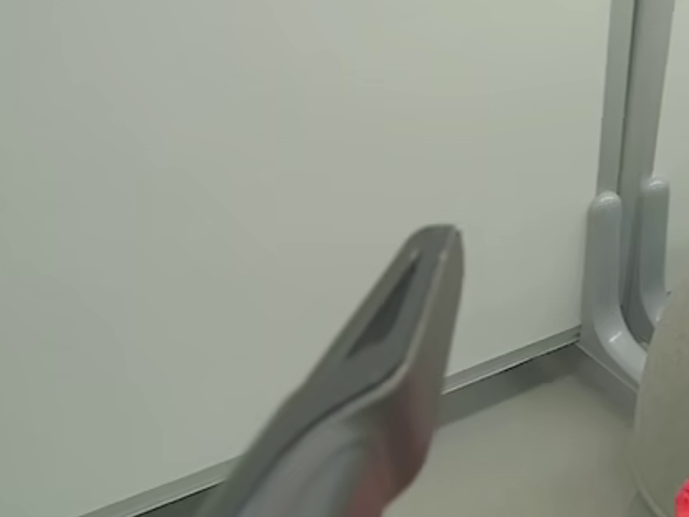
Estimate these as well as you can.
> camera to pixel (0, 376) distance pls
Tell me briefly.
Roughly 24.5 inches.
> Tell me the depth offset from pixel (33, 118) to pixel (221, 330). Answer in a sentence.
That's about 4.8 inches.
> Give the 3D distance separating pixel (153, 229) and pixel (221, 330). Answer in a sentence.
They're about 4.0 inches apart.
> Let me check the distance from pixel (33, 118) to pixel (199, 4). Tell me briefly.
About 4.7 inches.
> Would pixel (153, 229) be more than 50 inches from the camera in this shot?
no
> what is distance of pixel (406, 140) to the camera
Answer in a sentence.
The camera is 26.2 inches from pixel (406, 140).
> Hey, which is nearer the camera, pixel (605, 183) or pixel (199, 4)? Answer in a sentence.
Pixel (199, 4) is closer.
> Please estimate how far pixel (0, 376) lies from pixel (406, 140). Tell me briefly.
12.7 inches
